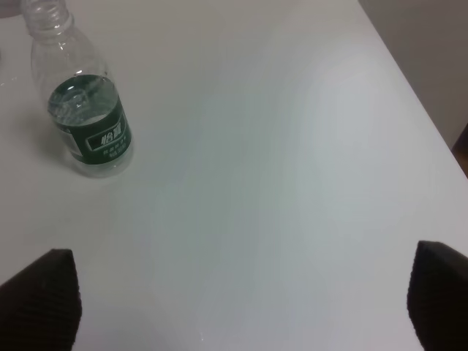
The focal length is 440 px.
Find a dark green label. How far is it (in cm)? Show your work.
Pixel: (82, 100)
Opposite edges: (62, 134), (121, 104)
Span in pixels = sqrt((121 - 62)^2 + (134 - 104)^2) = 66 px
Actual span ≈ 4.7 cm
Depth = focal length * actual span / span in pixels = 440 * 4.7 / 66 = 31.3 cm
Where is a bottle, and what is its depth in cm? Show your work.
Pixel: (72, 78)
Opposite edges: (41, 98), (108, 70)
Span in pixels = sqrt((108 - 41)^2 + (98 - 70)^2) = 73 px
Actual span ≈ 5.1 cm
Depth = focal length * actual span / span in pixels = 440 * 5.1 / 73 = 30.7 cm
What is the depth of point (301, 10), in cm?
54.6
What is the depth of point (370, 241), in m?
0.35
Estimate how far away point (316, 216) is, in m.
0.36
